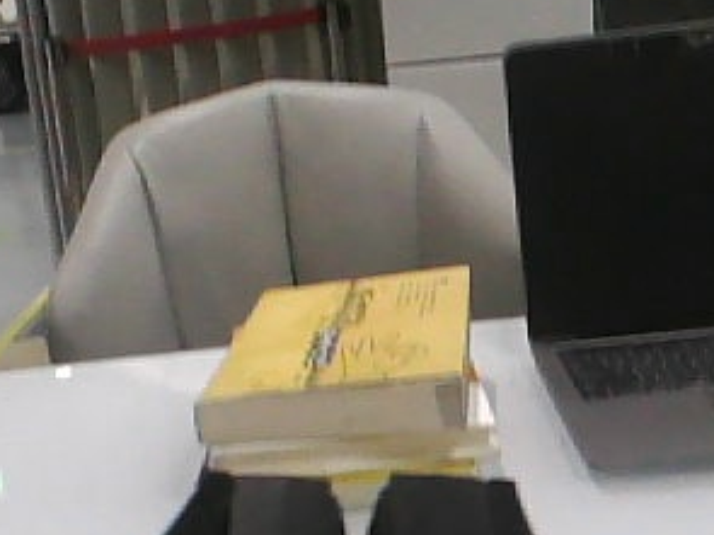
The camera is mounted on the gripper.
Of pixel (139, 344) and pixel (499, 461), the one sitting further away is pixel (139, 344).
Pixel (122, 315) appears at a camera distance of 109.6 centimeters.
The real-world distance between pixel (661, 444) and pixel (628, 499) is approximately 5.3 centimeters.
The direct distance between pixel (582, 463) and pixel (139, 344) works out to 56.1 centimeters.
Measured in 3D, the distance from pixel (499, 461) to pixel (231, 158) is 58.7 centimeters.
